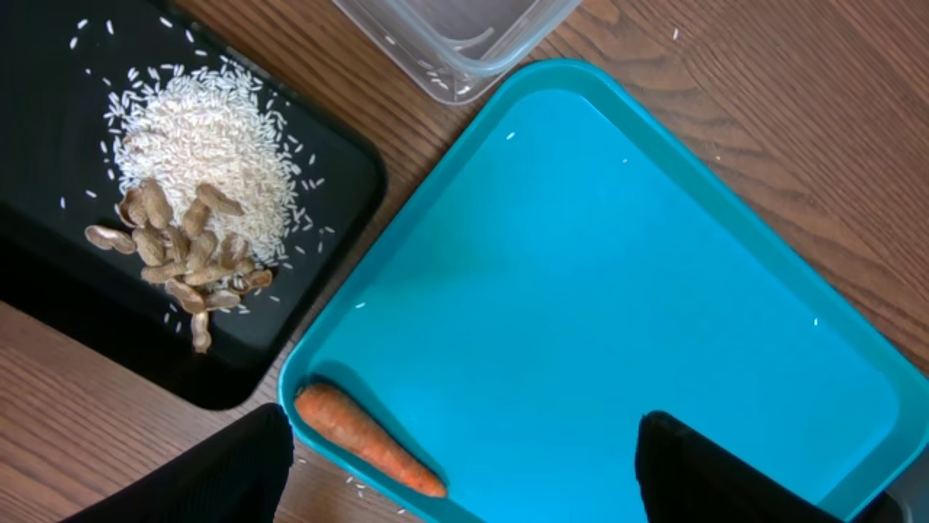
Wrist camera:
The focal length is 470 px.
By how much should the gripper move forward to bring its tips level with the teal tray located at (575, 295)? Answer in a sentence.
The gripper's remaining advance to be level with the teal tray located at (575, 295) is 21 cm.
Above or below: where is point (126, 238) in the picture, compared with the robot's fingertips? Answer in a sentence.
In the picture, point (126, 238) is above the robot's fingertips.
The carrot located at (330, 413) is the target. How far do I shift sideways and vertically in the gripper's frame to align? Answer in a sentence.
The in-plane displacement from the gripper axis to the carrot located at (330, 413) amounts to 8 cm to the left and 14 cm down.
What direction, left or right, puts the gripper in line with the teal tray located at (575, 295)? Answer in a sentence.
The teal tray located at (575, 295) lies to the gripper's right.
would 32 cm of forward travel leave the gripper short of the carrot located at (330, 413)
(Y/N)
N.
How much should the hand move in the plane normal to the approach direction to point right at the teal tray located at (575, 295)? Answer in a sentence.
To center the teal tray located at (575, 295) on the tool axis, the gripper moves 7 cm to the right and 9 cm down.
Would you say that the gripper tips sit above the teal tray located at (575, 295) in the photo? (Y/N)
N.
